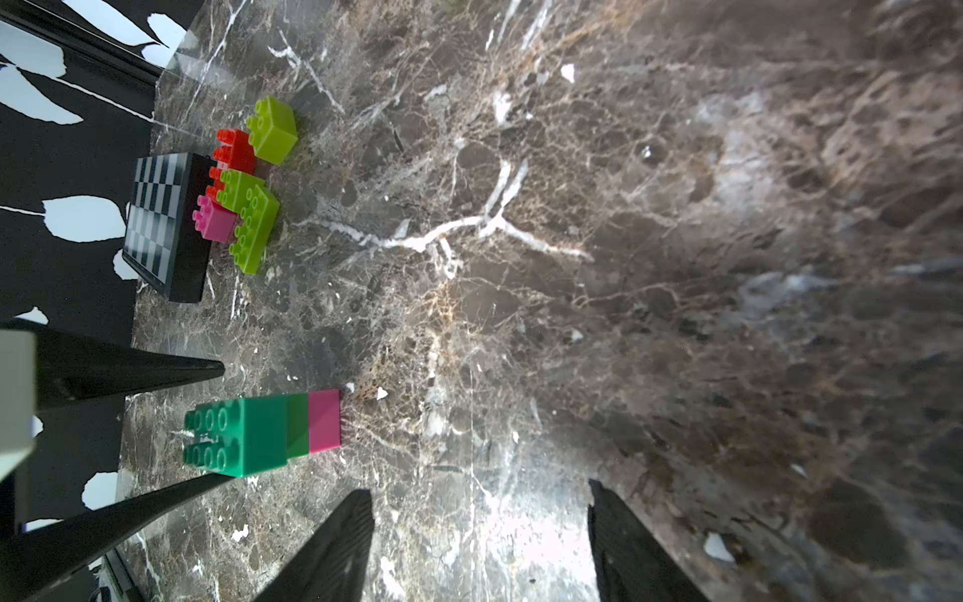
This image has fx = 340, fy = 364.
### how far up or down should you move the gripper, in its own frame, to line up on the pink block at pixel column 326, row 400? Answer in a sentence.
For the arm to point straight at the pink block at pixel column 326, row 400, its up/down shift in gripper coordinates is 4.3 centimetres down.

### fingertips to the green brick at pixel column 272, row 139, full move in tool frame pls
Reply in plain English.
Roughly 16.0 centimetres to the left, 8.2 centimetres up and 22.2 centimetres forward.

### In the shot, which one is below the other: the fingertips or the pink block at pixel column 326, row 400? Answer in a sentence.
The fingertips appear below the pink block at pixel column 326, row 400 in the shot.

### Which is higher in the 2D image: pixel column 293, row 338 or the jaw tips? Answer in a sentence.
Pixel column 293, row 338 is higher in the 2D image.

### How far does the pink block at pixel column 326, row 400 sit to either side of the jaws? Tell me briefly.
Approximately 8.9 centimetres to the left.

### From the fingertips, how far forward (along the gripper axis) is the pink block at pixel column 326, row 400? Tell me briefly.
Something like 9.0 centimetres.

